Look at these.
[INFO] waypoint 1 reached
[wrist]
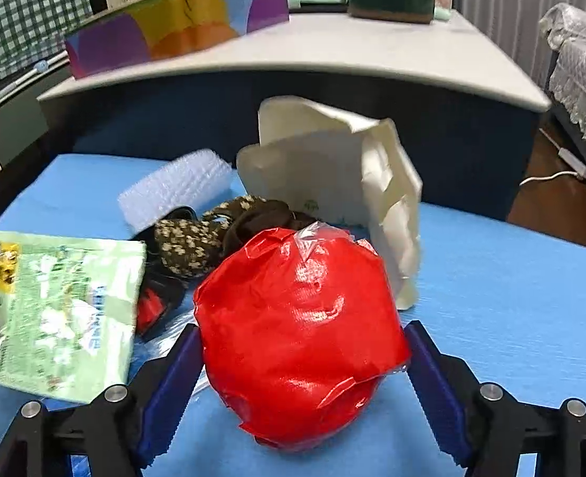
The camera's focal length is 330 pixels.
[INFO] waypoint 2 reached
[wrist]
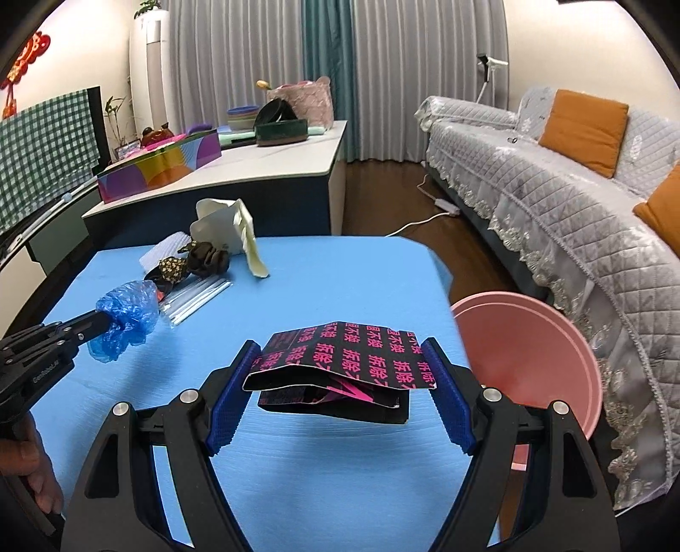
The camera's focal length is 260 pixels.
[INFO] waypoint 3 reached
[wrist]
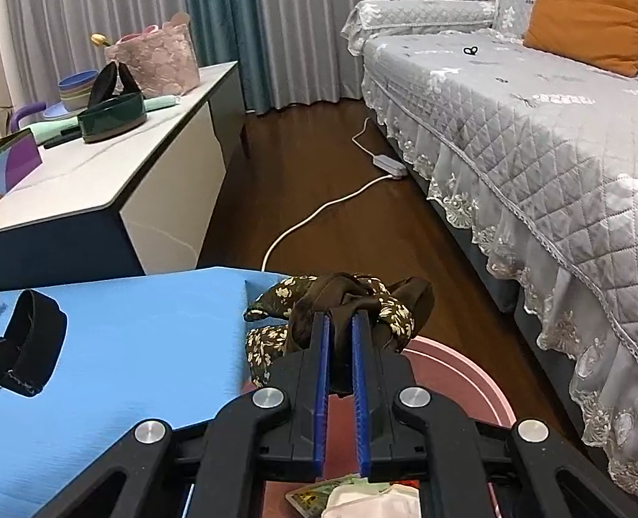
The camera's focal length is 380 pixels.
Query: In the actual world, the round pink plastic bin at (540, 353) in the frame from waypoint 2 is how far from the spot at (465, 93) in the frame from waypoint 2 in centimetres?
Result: My estimate is 222.0 cm.
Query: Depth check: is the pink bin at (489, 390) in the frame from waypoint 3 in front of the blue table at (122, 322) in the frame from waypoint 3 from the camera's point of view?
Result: yes
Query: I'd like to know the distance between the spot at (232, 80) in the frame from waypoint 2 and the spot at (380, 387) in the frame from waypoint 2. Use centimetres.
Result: Best guess: 243.1 cm.
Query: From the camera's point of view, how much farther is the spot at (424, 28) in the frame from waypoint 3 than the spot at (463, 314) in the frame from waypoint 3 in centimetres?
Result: Something like 68.2 cm.
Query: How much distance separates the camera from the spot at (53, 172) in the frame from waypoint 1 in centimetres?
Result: About 34.9 cm.
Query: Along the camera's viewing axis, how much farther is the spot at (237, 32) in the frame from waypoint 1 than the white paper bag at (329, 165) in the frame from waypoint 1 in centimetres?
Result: My estimate is 14.0 cm.
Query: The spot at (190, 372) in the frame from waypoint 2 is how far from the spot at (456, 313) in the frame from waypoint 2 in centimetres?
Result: It comes to 31.2 cm.
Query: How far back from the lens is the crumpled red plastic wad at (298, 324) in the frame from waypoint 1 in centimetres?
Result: Somewhere near 9.6 cm.
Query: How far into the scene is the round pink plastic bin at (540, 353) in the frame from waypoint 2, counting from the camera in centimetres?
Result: About 30.1 cm from the camera.
